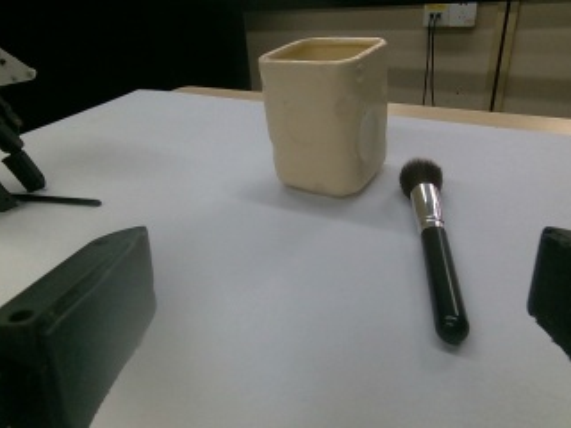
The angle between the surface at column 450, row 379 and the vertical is 90 degrees.
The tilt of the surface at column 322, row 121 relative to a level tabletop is 89 degrees.
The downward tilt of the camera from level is 33 degrees.
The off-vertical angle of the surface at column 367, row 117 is 0 degrees.
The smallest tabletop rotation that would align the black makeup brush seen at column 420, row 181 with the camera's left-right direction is 77 degrees.
